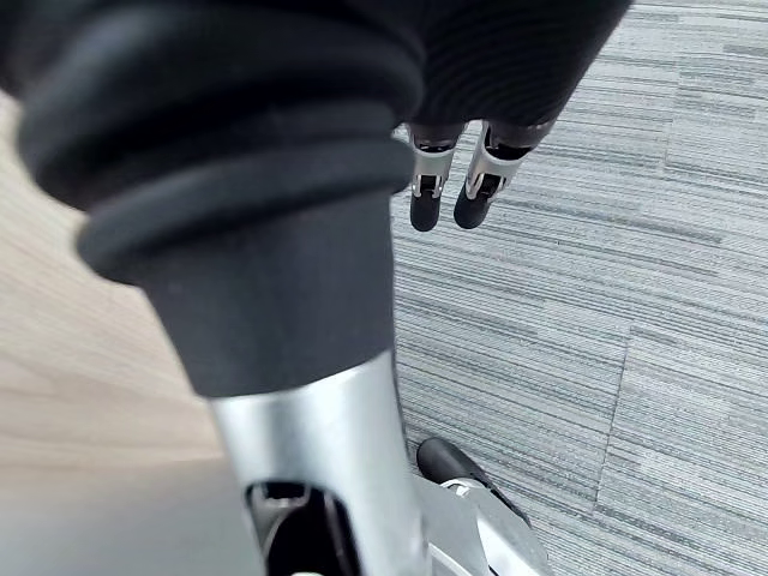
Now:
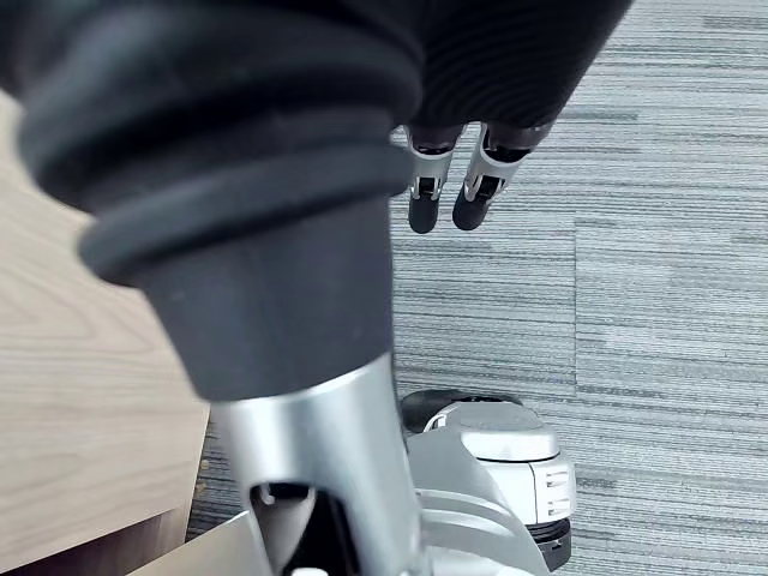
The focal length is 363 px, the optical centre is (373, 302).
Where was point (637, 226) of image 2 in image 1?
[700, 350]
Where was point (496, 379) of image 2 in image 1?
[508, 469]
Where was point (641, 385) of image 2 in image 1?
[670, 526]
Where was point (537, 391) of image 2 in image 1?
[549, 496]
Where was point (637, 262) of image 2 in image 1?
[694, 388]
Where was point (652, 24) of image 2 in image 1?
[753, 154]
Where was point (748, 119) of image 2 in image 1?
out of view
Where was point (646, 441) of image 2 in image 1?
out of view
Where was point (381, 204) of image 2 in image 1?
on the gripper
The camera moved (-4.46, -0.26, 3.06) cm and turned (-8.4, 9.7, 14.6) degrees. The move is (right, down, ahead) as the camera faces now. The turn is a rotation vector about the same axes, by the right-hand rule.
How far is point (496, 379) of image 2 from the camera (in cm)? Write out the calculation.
In image 1: (508, 469)
Lens distortion: small
Without the rotation = (508, 469) rotated by (8.4, -9.7, -14.6) degrees = (465, 374)
Shift in x = 465 - 496 = -31 px
Pixels from centre = 465 - 373 = 92 px
Depth = (focal length * move right - pixels from centre * move ahead) / shift = (363 * (-4.46) - 92 * 3.06) / (-31) = (-1618.98 - 281.52) / (-31) = -1900.5 / (-31) = 61.3 cm
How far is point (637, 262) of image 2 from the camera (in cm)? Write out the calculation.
In image 1: (694, 388)
Lens distortion: small
Without the rotation = (694, 388) rotated by (8.4, -9.7, -14.6) degrees = (600, 262)
Shift in x = 600 - 637 = -37 px
Pixels from centre = 600 - 373 = 227 px
Depth = (focal length * move right - pixels from centre * move ahead) / shift = (363 * (-4.46) - 227 * 3.06) / (-37) = (-1618.98 - 694.62) / (-37) = -2313.6 / (-37) = 62.5 cm
